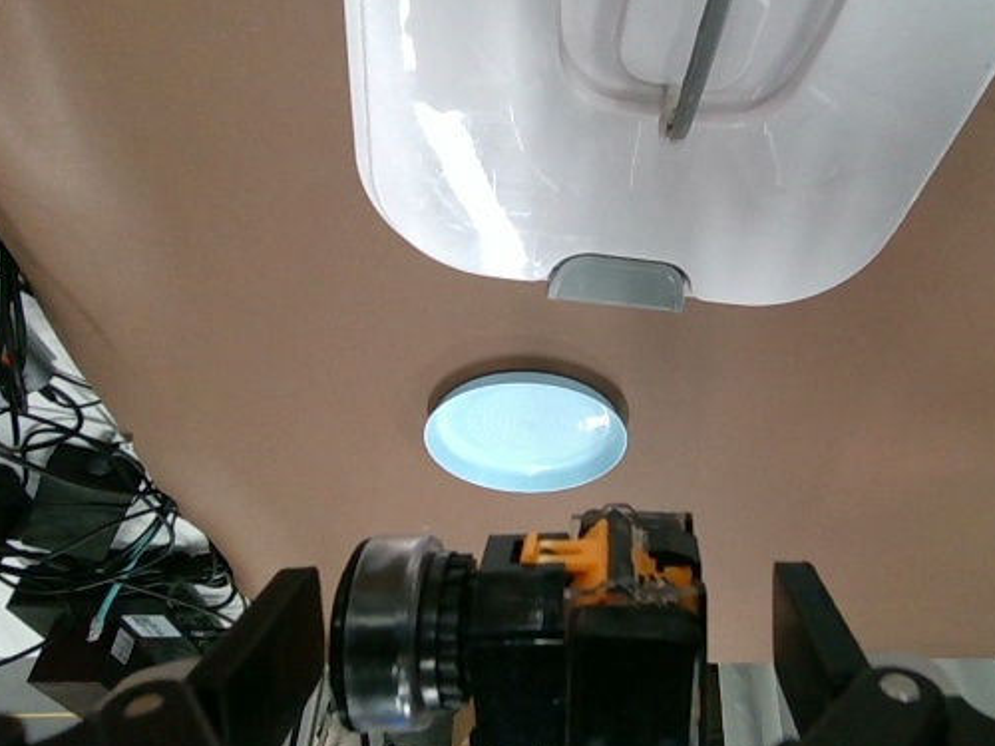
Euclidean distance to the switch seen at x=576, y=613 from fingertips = 2.7 centimetres
